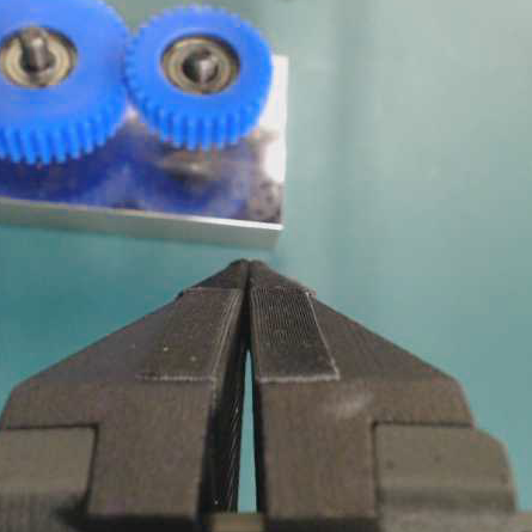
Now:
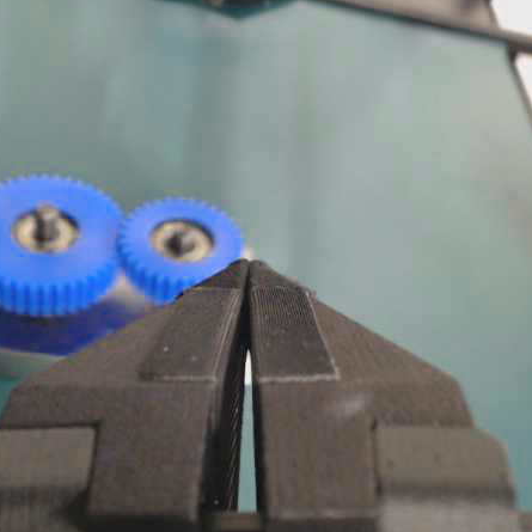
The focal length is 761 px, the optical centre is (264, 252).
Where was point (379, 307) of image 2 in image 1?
[437, 122]
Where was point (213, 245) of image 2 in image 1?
[238, 68]
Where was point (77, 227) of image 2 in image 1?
[74, 51]
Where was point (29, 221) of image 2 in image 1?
[15, 48]
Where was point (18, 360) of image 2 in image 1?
[23, 209]
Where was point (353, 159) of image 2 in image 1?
out of view
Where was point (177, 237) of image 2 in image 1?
[194, 60]
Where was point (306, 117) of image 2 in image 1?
out of view
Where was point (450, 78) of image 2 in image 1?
out of view
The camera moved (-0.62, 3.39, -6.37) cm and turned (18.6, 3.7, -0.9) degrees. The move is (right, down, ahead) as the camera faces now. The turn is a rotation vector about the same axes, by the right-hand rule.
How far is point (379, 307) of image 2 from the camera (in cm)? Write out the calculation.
Match in image 1: (437, 122)
Lens distortion: small
With the camera's turn undone = (437, 122) rotated by (-18.6, -3.7, 0.9) degrees = (385, 374)
Parallax in y = 374 - 307 = 67 px
Pixels from centre = 374 - 252 = 122 px
Depth = (focal length × move down - pixels from centre × move ahead) / parallax = (761 × 3.39 - 122 × (-6.37)) / 67 = (2579.79 - (-777.14)) / 67 = 3356.93 / 67 = 50.1 cm
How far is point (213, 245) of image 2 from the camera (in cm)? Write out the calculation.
Match in image 1: (238, 68)
Lens distortion: small
With the camera's turn undone = (238, 68) rotated by (-18.6, -3.7, 0.9) degrees = (190, 318)
Parallax in y = 318 - 245 = 73 px
Pixels from centre = 318 - 252 = 66 px
Depth = (focal length × move down - pixels from centre × move ahead) / parallax = (761 × 3.39 - 66 × (-6.37)) / 73 = (2579.79 - (-420.42)) / 73 = 3000.21 / 73 = 41.1 cm
